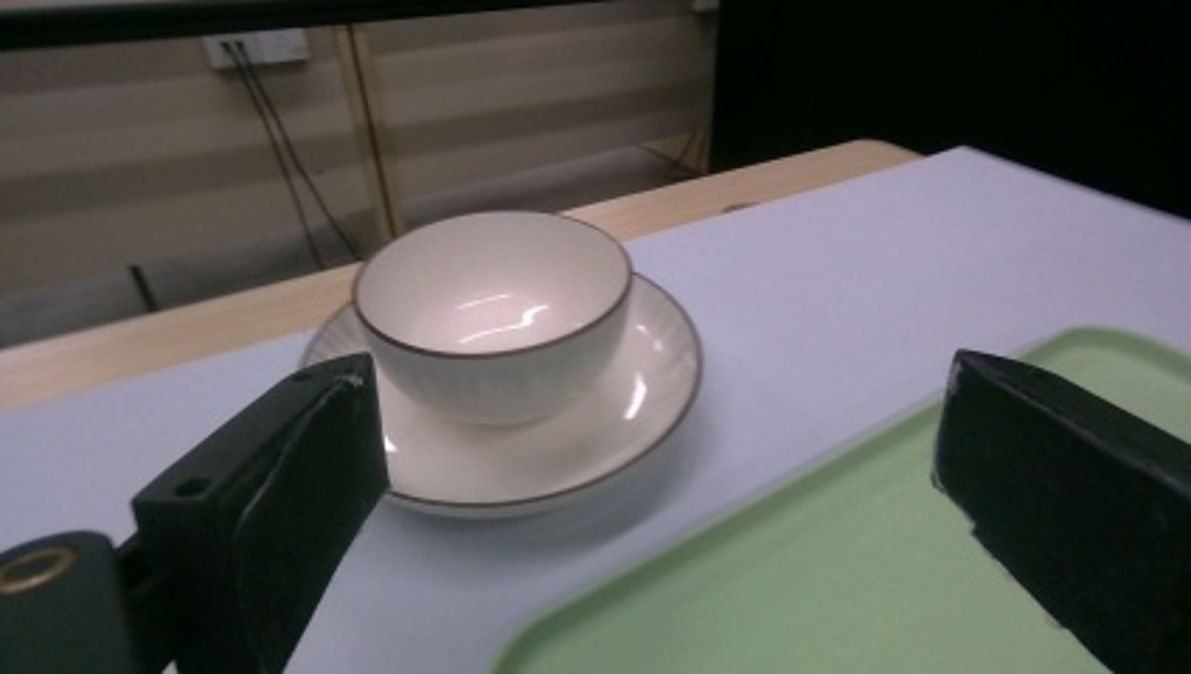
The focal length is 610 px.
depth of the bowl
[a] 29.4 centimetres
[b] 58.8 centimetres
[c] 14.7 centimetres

a

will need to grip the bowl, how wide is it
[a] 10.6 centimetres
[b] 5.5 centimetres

a

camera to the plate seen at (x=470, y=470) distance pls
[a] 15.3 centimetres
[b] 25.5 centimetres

b

